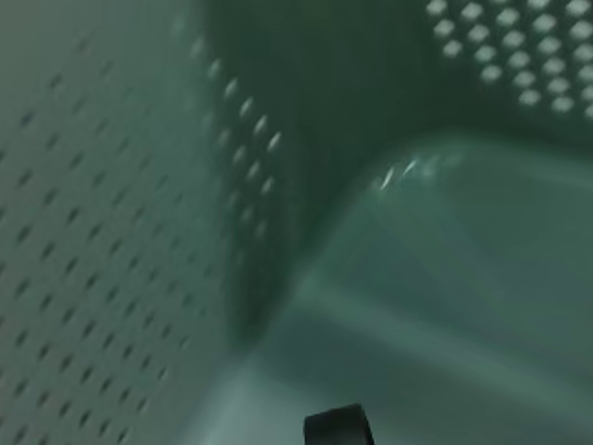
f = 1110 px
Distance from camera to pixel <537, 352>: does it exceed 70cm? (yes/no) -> No.
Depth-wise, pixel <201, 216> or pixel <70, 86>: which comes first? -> Pixel <70, 86>.
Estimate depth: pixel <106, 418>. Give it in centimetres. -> 31.3cm.
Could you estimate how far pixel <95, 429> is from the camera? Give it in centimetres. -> 31.1cm.
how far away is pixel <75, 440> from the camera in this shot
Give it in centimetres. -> 30.6cm.
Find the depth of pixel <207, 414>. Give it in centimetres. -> 35.2cm.
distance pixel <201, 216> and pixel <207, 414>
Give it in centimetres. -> 7.4cm.
